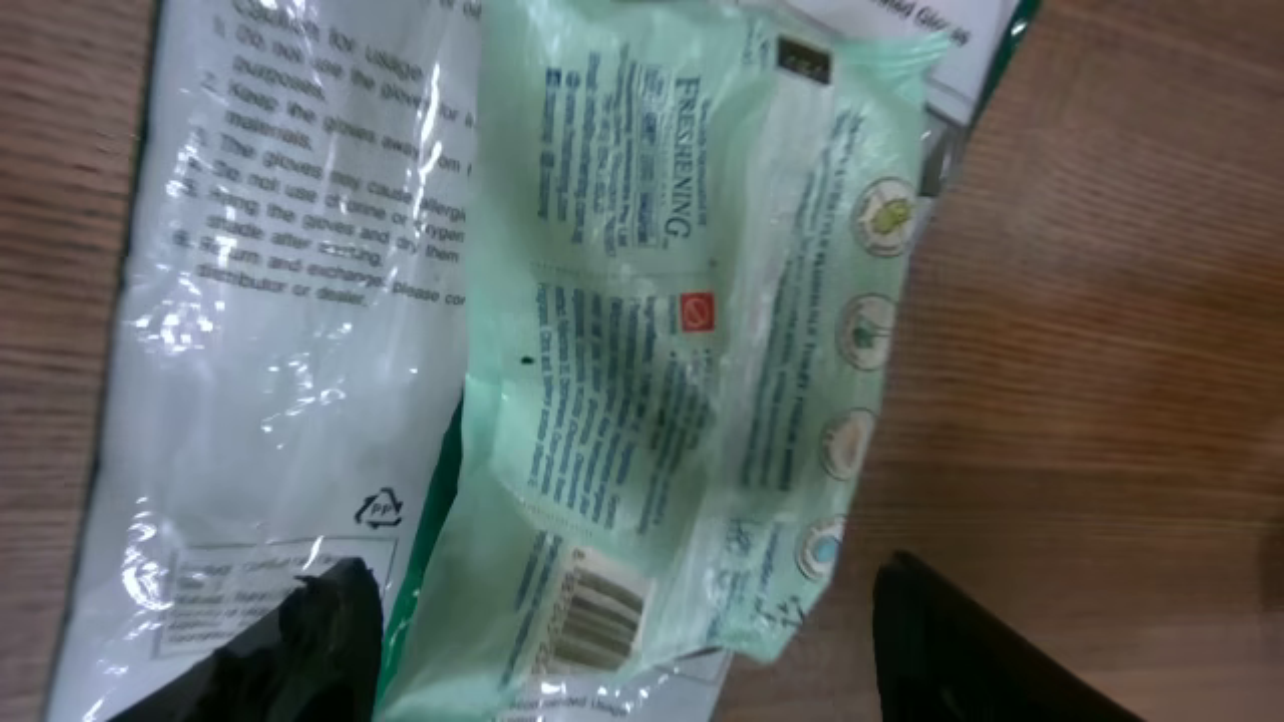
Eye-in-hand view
I need the width of the barcode @ 598,610. 1.4 cm.
